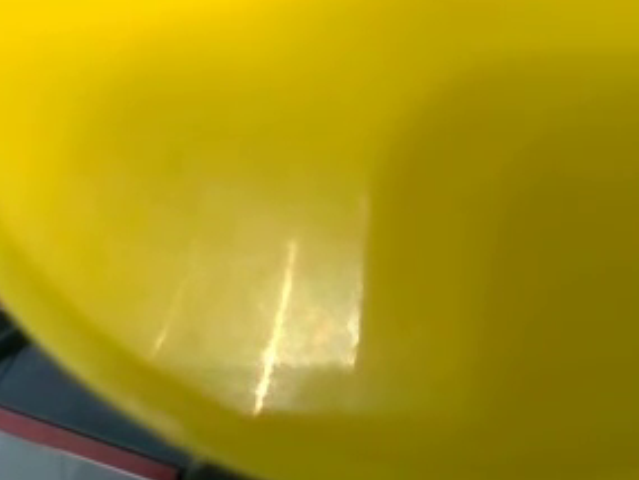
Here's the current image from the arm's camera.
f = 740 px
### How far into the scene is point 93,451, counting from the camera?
107.8 centimetres

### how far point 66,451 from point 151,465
13.5 centimetres

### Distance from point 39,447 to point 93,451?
10.1 centimetres

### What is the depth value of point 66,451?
110.6 centimetres

